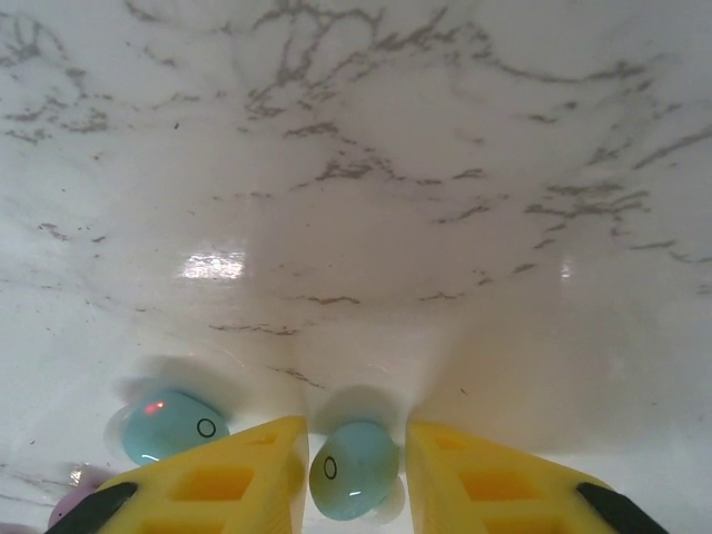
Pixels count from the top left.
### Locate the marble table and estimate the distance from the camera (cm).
(367, 166), 6.0 cm

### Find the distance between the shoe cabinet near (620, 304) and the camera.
The camera can't see the shoe cabinet from here.

